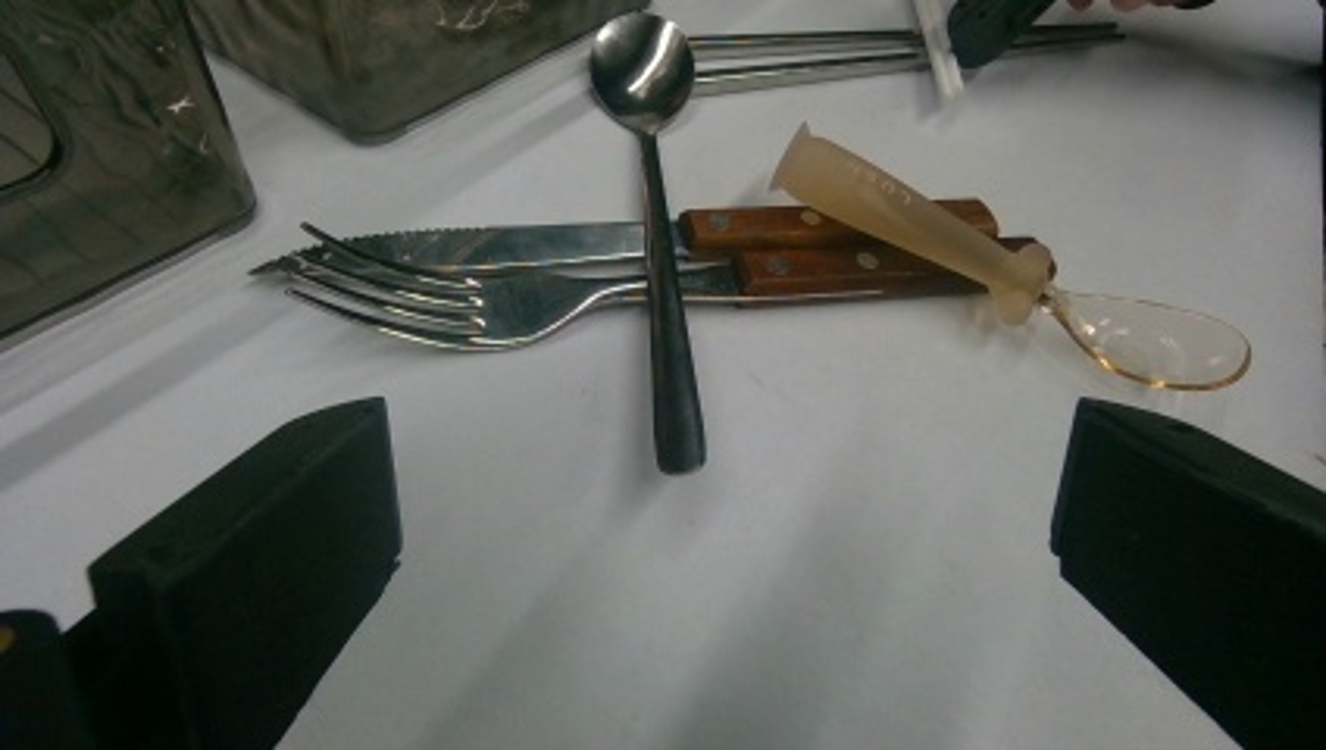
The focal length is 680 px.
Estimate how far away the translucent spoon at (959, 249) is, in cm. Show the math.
True size ≈ 12.7 cm
Opposite edges: (779, 165), (1237, 380)
Size in the image = sqrt((1237 - 779)^2 + (380 - 165)^2) = 506 px
Distance from the camera = focal length * true size / size in the image = 680 * 12.7 / 506 = 17.1 cm
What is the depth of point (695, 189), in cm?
21.1
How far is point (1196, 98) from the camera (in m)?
0.297
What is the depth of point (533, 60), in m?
0.239
